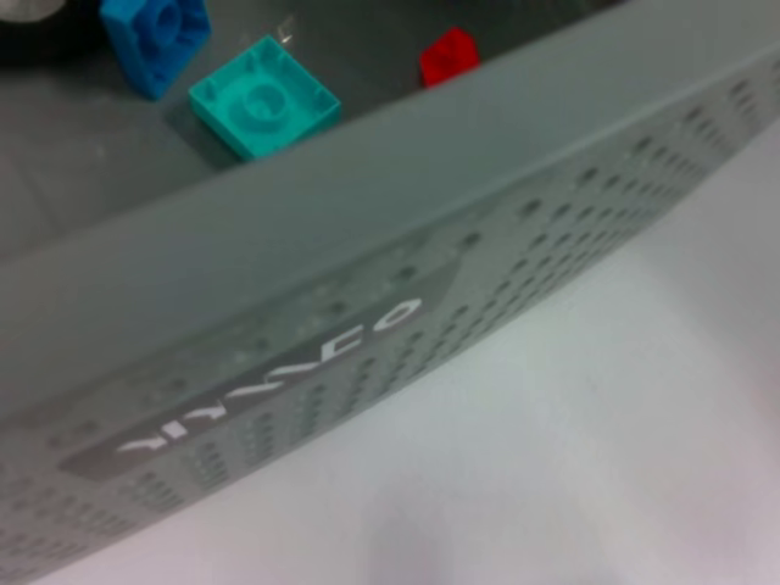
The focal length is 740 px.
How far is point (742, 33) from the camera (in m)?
0.07
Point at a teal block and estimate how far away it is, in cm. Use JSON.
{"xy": [262, 99], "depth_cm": 22.1}
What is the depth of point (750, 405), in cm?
22.6
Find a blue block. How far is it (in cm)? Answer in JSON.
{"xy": [152, 37], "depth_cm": 21.2}
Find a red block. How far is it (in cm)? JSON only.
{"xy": [447, 55], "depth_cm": 23.2}
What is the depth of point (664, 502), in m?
0.21
